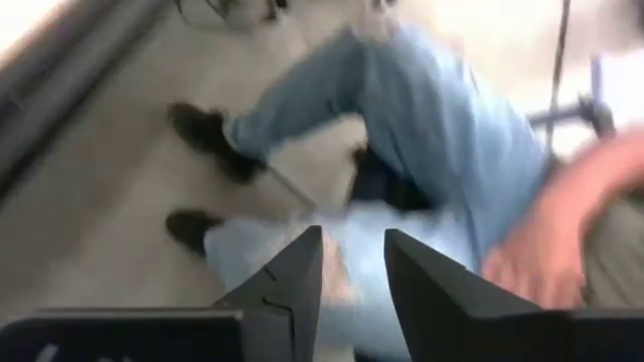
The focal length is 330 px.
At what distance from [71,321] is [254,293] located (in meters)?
0.032

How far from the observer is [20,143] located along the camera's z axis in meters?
0.109

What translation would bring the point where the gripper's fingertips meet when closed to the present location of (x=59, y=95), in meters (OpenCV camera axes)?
(-0.106, -0.051, 0.007)

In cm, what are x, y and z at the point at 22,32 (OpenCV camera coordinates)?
(-10.7, -5.4, 11.4)

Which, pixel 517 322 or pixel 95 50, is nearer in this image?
pixel 517 322

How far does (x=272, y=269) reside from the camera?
2.92 inches

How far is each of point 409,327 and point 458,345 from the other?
2.8 cm

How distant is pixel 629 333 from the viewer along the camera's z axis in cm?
3.5

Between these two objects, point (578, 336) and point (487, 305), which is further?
point (487, 305)

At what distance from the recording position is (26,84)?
11.2 cm

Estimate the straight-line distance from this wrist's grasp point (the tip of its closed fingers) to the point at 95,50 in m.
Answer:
0.123

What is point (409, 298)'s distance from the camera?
0.274 ft

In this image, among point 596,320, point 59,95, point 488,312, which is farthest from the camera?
point 59,95

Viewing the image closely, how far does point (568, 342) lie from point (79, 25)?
169mm

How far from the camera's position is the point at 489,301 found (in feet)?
0.198

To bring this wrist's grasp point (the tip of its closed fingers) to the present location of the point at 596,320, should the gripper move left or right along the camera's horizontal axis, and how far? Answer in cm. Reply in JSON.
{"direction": "right", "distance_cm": 1.9}

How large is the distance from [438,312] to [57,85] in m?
0.144

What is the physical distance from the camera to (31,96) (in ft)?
0.368

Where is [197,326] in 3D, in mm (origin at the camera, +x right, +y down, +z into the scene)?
(-14, 16, 35)

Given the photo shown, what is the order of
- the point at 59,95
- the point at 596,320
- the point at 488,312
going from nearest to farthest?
the point at 596,320 < the point at 488,312 < the point at 59,95

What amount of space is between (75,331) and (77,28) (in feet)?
0.437

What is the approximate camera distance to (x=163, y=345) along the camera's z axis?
0.119 ft

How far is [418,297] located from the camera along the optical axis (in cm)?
7.7

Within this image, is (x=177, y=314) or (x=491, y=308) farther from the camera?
(x=491, y=308)

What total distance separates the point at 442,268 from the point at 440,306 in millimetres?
11

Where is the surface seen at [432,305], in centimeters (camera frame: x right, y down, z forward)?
(2.3, 2.6, 7.0)
